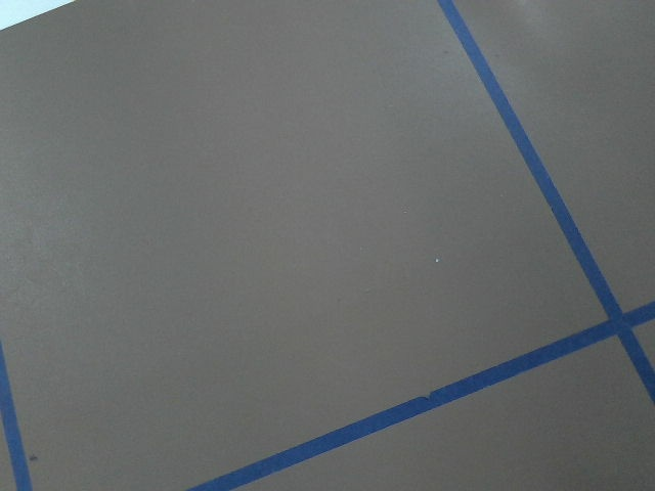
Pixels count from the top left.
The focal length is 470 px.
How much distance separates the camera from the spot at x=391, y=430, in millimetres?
307 millimetres.
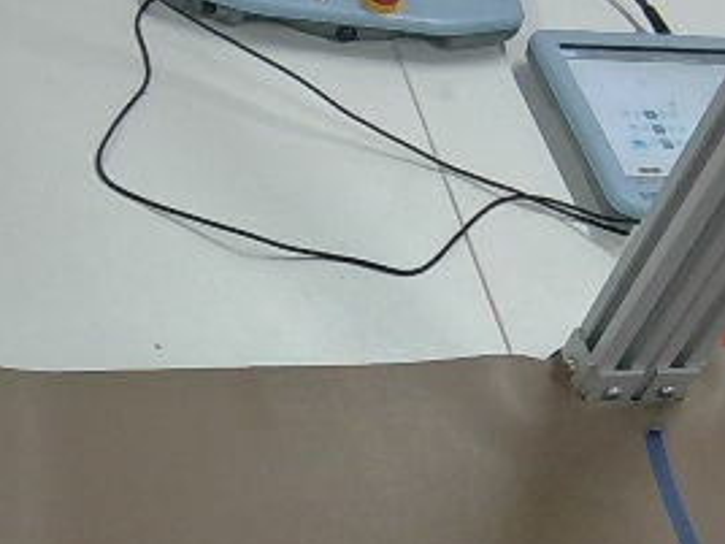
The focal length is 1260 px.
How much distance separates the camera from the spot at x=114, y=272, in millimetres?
779 millimetres.
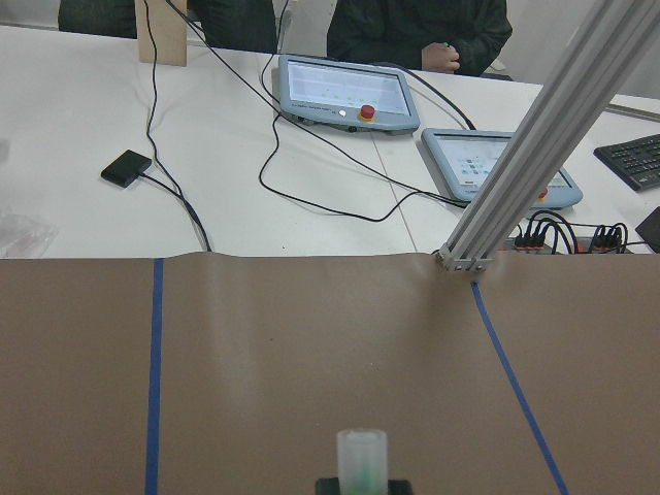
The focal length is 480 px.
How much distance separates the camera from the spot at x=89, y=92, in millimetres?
886 millimetres.
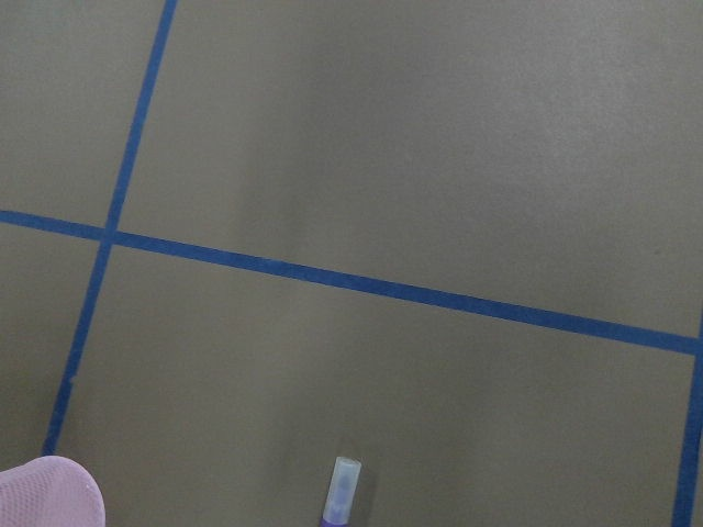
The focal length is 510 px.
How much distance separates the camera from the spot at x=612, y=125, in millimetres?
320 millimetres.
